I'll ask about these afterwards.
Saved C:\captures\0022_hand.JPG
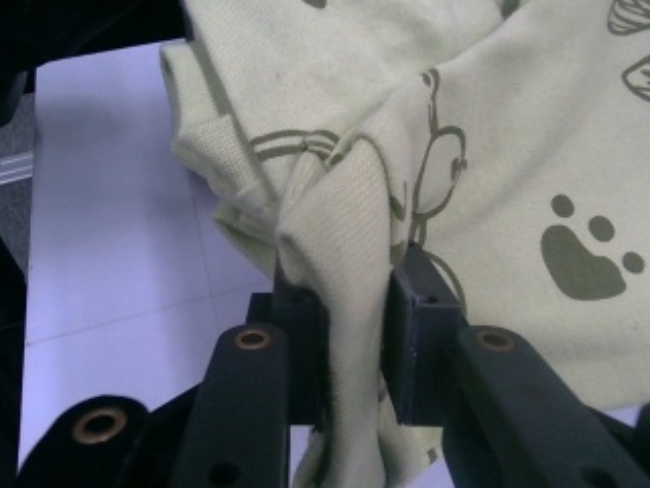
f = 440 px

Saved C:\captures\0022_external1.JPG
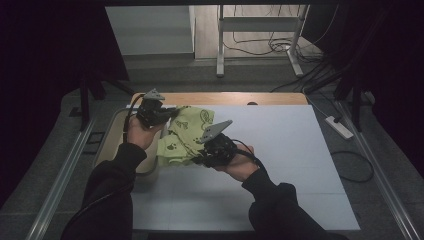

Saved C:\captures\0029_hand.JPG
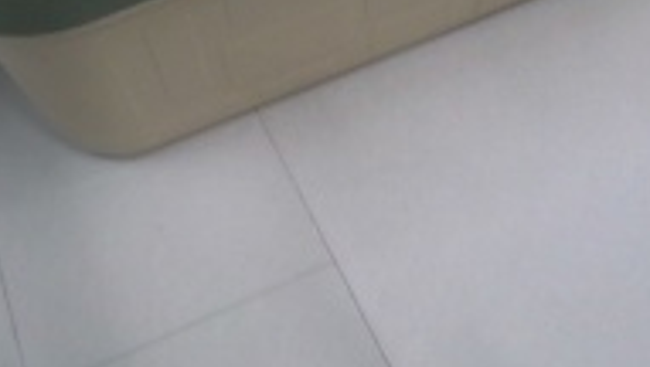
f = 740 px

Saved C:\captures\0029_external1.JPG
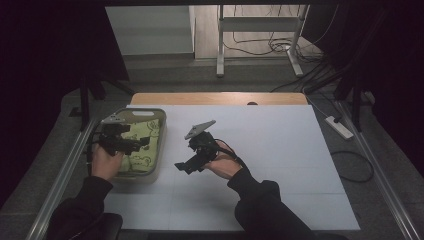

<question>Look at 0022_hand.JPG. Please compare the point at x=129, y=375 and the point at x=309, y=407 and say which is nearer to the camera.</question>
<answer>The point at x=309, y=407 is the nearer one.</answer>
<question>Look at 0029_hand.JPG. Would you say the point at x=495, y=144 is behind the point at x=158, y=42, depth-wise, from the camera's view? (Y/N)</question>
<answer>Y</answer>
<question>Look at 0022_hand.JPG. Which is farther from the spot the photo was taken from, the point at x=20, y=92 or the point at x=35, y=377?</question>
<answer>The point at x=20, y=92 sits farther back.</answer>
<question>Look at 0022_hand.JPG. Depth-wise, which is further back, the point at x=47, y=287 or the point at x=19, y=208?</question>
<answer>The point at x=19, y=208.</answer>
